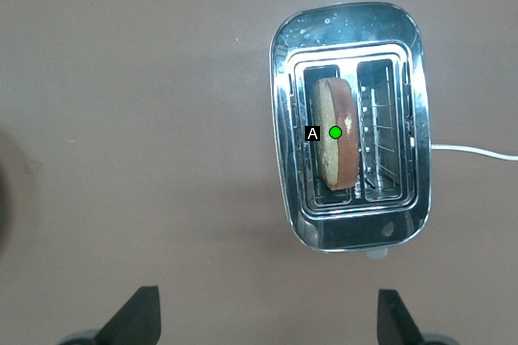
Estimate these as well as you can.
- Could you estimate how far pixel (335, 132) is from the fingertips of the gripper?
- 18.3 centimetres.
